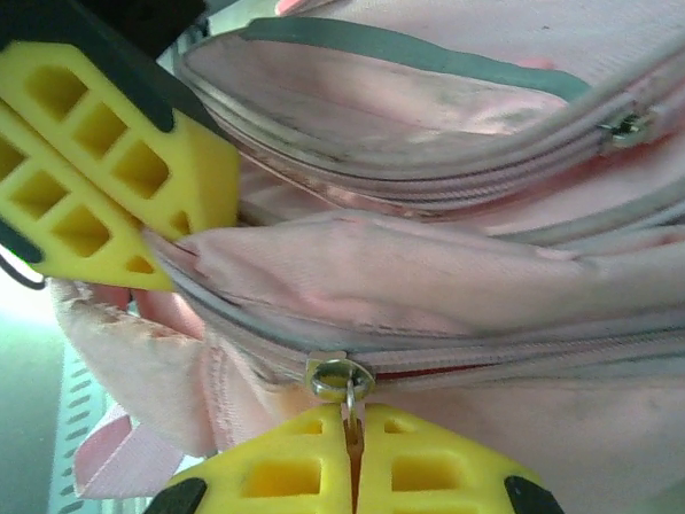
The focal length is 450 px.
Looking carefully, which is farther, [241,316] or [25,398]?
[25,398]

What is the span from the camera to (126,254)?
0.11 m

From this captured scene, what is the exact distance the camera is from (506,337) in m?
0.09

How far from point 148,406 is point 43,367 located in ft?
0.91

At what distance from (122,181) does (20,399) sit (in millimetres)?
315

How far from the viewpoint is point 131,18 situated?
13.6 centimetres

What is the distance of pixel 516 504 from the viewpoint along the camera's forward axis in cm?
5.7

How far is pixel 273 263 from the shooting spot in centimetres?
9.3

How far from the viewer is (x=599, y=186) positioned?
103 millimetres

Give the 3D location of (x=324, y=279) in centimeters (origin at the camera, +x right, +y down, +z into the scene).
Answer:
(-0.4, 0.4, 8.9)

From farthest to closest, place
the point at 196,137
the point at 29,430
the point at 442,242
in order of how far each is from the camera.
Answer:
the point at 29,430
the point at 196,137
the point at 442,242

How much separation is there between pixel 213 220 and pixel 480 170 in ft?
0.21

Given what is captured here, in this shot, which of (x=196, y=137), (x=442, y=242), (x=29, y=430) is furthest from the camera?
(x=29, y=430)

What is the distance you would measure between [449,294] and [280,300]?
0.03 metres

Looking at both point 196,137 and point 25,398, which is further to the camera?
point 25,398

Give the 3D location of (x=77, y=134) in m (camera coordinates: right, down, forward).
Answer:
(-0.059, -0.027, 0.100)

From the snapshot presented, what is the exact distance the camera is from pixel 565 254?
8.5cm

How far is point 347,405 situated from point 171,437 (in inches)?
2.60

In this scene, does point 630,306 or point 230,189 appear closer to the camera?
point 630,306

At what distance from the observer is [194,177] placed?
10.4 cm

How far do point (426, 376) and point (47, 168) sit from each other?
0.312 feet

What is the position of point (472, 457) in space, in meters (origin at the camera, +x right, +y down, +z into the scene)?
(0.020, 0.031, 0.069)

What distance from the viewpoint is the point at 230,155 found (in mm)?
118
